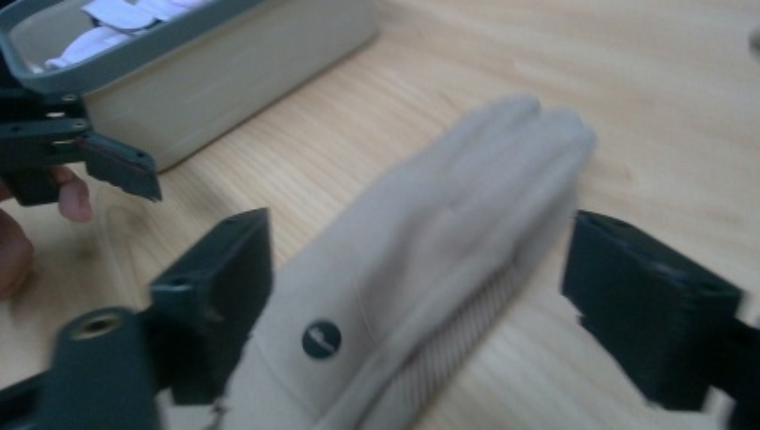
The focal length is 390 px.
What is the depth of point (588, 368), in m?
0.156
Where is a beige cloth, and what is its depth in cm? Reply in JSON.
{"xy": [418, 262], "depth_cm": 17.5}
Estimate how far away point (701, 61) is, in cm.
26.0
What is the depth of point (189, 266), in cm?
7.0
